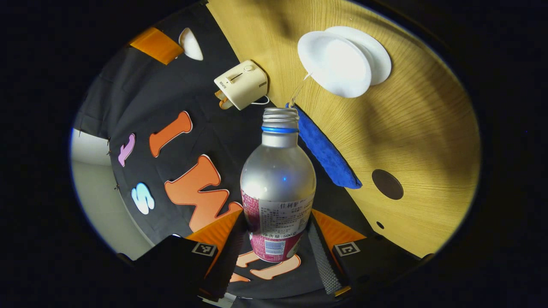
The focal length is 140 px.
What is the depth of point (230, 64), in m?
0.454
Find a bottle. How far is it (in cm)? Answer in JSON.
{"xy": [278, 174], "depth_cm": 8.6}
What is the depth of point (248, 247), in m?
0.443
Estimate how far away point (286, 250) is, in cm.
10.9
